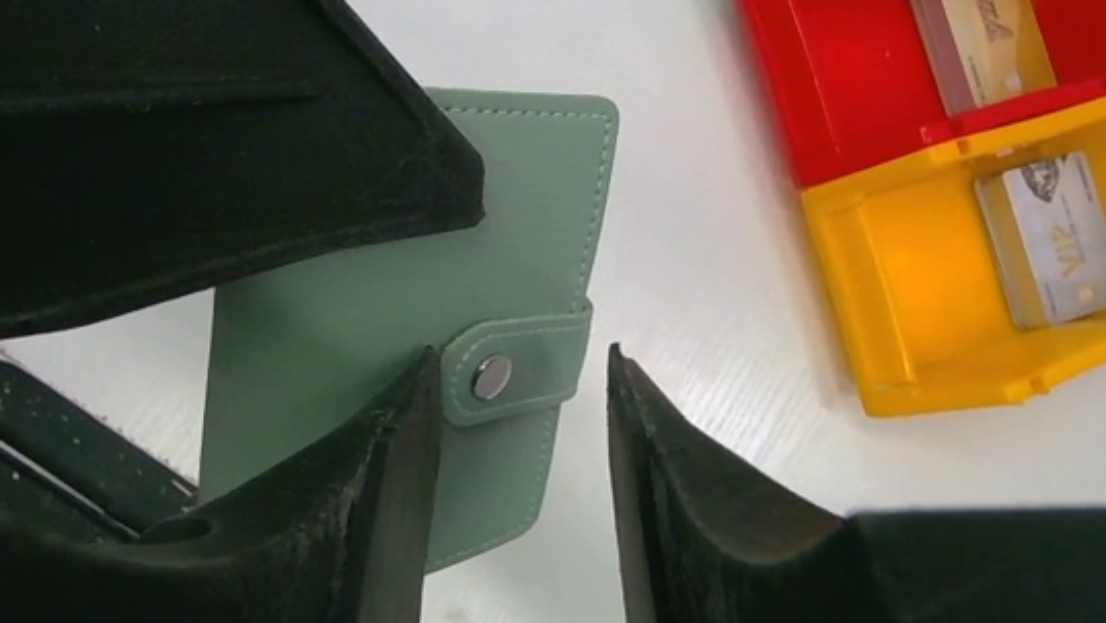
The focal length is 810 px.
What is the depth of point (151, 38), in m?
0.095
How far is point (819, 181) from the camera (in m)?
0.398
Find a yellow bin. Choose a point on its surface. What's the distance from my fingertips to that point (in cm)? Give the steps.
Where the fingertips would meet: at (523, 380), depth ≈ 14.9 cm
Yellow bin: at (901, 237), depth ≈ 43.8 cm
Forward = object depth - fingertip depth = 43.8 - 14.9 = 28.9 cm
Right of the fingertips ≈ 19.4 cm
Down from the fingertips ≈ -3.9 cm
Total distance = √(forward² + right² + down²) = √(28.9² + 19.4² + (-3.9)²) = 35.0 cm
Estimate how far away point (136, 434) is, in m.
0.368
